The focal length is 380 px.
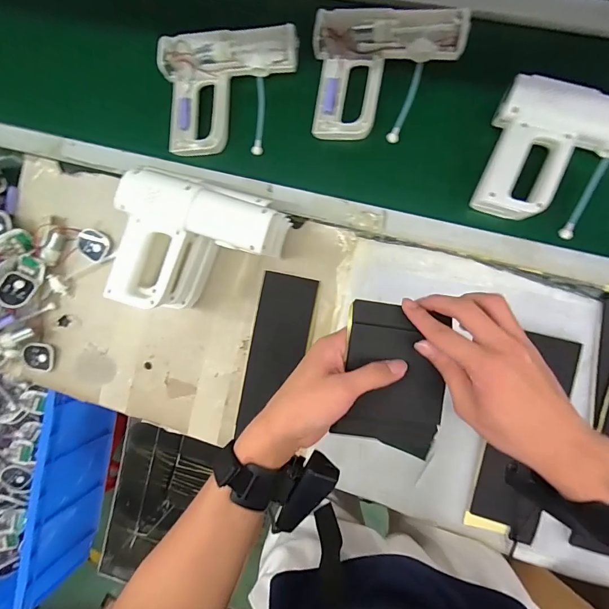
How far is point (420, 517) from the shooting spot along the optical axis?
577mm

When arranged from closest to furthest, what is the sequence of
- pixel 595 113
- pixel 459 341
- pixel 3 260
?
pixel 459 341
pixel 595 113
pixel 3 260

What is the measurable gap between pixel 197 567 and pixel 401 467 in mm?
393

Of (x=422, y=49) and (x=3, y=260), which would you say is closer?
(x=422, y=49)

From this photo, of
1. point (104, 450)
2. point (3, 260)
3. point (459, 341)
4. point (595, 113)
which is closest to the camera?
point (459, 341)

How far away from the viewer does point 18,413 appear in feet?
2.762

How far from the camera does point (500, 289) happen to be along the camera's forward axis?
56.8 centimetres

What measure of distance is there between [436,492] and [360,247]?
15.46 inches

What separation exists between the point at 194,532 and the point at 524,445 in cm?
25.7

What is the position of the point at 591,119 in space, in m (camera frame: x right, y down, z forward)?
(0.392, -0.252, 0.523)

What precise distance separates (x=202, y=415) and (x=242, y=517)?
0.370 m

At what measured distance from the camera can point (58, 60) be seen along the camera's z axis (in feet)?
4.307

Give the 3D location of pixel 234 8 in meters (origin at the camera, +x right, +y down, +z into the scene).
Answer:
(-0.282, -1.186, 1.536)

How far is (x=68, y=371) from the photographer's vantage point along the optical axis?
69.2 cm

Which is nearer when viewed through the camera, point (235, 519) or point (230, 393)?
point (235, 519)

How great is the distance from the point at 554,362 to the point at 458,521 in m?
0.273

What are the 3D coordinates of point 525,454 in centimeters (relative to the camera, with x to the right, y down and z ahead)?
(15.9, 10.7, 27.4)

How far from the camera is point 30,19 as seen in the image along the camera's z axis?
4.051 ft

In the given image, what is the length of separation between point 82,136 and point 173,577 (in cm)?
153.6

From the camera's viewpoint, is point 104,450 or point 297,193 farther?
point 104,450

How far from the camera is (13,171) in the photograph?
693mm

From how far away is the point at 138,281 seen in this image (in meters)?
0.538

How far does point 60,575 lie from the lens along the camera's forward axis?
0.875m
